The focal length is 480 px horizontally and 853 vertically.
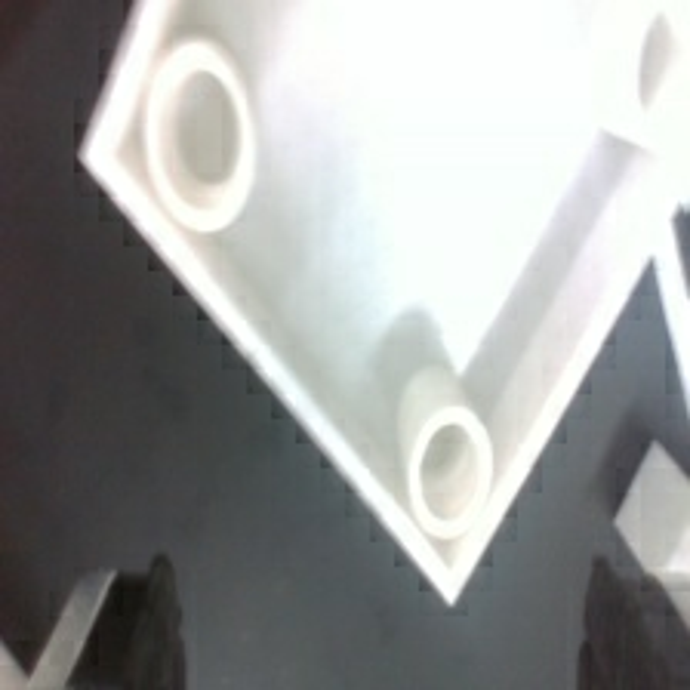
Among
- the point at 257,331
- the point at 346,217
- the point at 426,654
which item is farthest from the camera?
the point at 426,654

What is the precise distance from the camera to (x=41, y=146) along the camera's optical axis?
0.576 ft

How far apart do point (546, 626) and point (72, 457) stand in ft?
0.762

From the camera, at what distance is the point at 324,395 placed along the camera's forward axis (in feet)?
0.654

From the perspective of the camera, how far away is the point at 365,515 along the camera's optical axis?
0.226 meters

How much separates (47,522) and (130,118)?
10.9cm

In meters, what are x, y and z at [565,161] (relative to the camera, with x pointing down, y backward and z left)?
(-0.042, -0.204, -0.090)

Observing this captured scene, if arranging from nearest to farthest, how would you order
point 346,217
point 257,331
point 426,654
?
point 257,331 → point 346,217 → point 426,654

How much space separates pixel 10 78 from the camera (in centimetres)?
17.0

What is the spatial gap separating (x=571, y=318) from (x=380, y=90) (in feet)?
0.313

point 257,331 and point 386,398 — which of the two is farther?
point 386,398

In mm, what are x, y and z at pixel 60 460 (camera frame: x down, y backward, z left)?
(28, -199, 118)

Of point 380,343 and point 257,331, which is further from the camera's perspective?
point 380,343

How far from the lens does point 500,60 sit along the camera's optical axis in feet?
0.628

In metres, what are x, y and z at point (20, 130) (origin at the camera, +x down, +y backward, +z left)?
(-0.042, -0.174, 0.118)

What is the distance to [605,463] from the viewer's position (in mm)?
240

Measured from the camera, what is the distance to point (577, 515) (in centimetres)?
24.5

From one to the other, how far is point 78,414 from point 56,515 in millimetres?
28

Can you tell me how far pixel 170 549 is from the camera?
0.704 feet

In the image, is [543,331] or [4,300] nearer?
[4,300]

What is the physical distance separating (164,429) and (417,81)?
0.426ft

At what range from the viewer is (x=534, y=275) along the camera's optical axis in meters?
0.212

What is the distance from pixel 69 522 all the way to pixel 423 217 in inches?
6.48
